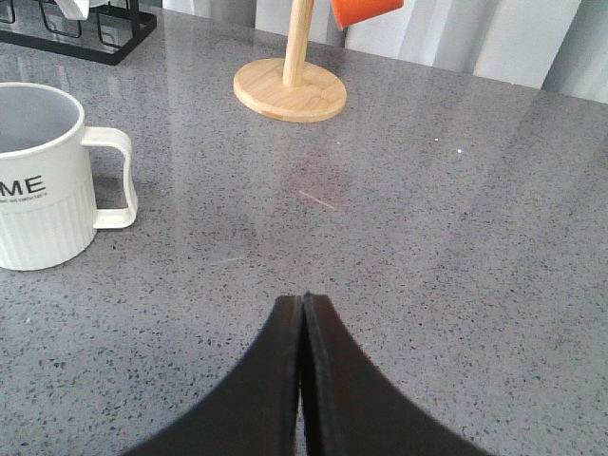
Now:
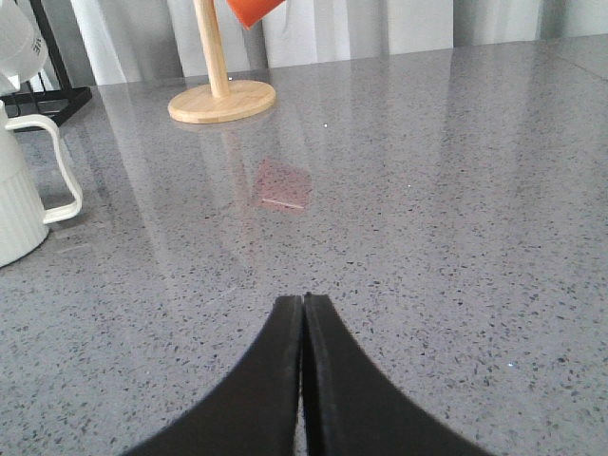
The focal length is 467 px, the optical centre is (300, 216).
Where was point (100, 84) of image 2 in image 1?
[166, 7]
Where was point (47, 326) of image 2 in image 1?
[84, 369]
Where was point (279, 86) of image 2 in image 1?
[350, 82]
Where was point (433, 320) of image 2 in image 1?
out of view
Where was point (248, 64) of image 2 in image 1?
[325, 36]
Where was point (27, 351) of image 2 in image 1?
[62, 399]
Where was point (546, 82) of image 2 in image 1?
out of view
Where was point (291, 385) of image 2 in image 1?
on the gripper
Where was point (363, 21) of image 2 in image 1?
[460, 31]
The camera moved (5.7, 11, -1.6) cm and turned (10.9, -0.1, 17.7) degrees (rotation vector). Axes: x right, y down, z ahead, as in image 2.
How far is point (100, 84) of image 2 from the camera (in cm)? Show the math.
Match in image 1: (166, 7)
Lens distortion: small
Without the rotation = (166, 7) rotated by (-10.9, 0.1, -17.7) degrees = (133, 152)
Parallax in y = 152 - 84 = 68 px
Pixels from centre = 152 - 216 = -64 px
Depth = (focal length × move down - pixels from centre × move ahead) / parallax = (467 × 11 - (-64) × (-1.6)) / 68 = (5137 - 102.4) / 68 = 5034.6 / 68 = 74.0 cm
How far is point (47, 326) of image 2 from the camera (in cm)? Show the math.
Match in image 1: (84, 369)
Lens distortion: small
Without the rotation = (84, 369) rotated by (-10.9, 0.1, -17.7) degrees = (140, 541)
Parallax in y = 541 - 326 = 215 px
Pixels from centre = 541 - 216 = 325 px
Depth = (focal length × move down - pixels from centre × move ahead) / parallax = (467 × 11 - 325 × (-1.6)) / 215 = (5137 - (-520)) / 215 = 5657 / 215 = 26.3 cm
